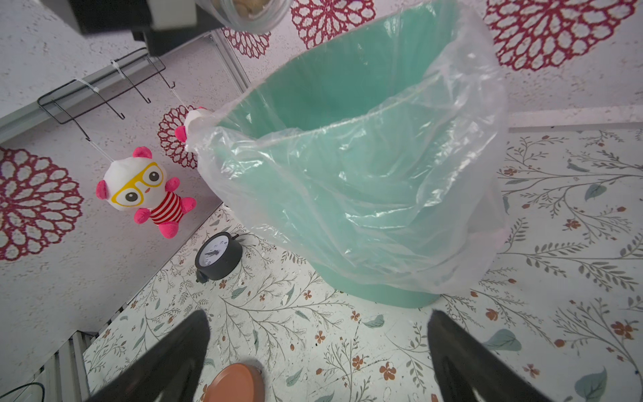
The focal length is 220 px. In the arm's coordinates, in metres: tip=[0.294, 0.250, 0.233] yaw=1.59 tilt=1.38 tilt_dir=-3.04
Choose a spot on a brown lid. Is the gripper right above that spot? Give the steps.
Brown lid: pixel (237, 384)
Where the gripper would land: below the picture
Offset right in the picture ≈ -0.202 m
Offset up in the picture ≈ 0.043 m
Picture right, in the arm's axes = (cos(yaw), sin(yaw)) = (cos(1.59), sin(1.59)) = (-0.019, 1.000)
Picture up, in the arm's axes = (-sin(yaw), cos(yaw)) = (-1.000, -0.019)
Move = offset right · picture right + offset up · picture up = -0.202 · (-0.019, 1.000) + 0.043 · (-1.000, -0.019) = (-0.039, -0.203) m
New position = tip + move = (0.294, 0.250) + (-0.039, -0.203) = (0.255, 0.047) m
Length of the move = √((-0.039)² + (-0.203)²) = 0.207 m
Lined up (within 0.02 m)? 0.207 ≥ 0.02, so no
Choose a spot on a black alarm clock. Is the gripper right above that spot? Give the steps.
Black alarm clock: pixel (219, 253)
Where the gripper would land: below the picture
Offset right in the picture ≈ -0.296 m
Offset up in the picture ≈ 0.248 m
Picture right, in the arm's axes = (cos(yaw), sin(yaw)) = (cos(1.59), sin(1.59)) = (-0.019, 1.000)
Picture up, in the arm's axes = (-sin(yaw), cos(yaw)) = (-1.000, -0.019)
Move = offset right · picture right + offset up · picture up = -0.296 · (-0.019, 1.000) + 0.248 · (-1.000, -0.019) = (-0.242, -0.301) m
New position = tip + move = (0.294, 0.250) + (-0.242, -0.301) = (0.052, -0.051) m
Length of the move = √((-0.242)² + (-0.301)²) = 0.386 m
Lined up (within 0.02 m)? 0.386 ≥ 0.02, so no
